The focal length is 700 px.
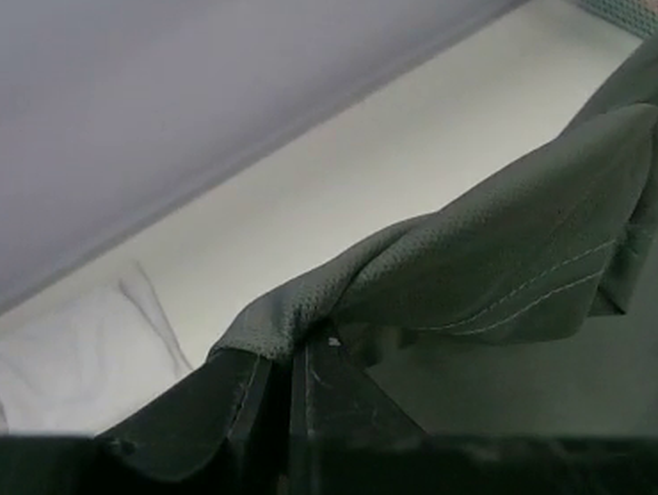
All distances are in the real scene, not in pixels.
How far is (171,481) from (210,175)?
2.974ft

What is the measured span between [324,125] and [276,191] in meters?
0.124

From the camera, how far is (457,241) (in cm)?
14.5

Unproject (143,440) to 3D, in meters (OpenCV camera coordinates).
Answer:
(-0.020, 0.021, 0.076)

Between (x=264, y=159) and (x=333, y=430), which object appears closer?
(x=333, y=430)

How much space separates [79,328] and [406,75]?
54.2cm

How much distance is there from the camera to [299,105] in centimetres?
94.4

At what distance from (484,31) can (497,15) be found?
39mm

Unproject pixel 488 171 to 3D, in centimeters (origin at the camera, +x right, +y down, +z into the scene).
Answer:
(18.7, -8.9, 82.3)

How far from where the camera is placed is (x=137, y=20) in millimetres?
757

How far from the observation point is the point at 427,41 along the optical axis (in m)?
0.983

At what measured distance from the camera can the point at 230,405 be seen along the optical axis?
0.292 ft

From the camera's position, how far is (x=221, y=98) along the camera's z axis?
87.5 centimetres

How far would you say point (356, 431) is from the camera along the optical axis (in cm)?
8.0

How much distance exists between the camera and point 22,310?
2.854 feet

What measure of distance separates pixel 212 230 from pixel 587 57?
530 mm

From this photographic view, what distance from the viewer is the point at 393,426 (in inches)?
3.24

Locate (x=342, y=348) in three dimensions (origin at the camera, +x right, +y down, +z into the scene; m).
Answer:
(0.002, 0.016, 0.115)

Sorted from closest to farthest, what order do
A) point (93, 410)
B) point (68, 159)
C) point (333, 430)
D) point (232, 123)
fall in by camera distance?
point (333, 430)
point (93, 410)
point (68, 159)
point (232, 123)

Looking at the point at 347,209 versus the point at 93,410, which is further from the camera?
the point at 347,209

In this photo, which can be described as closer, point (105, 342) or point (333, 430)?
point (333, 430)

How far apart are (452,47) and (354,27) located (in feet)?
0.505

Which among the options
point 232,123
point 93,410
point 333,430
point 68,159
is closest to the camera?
point 333,430
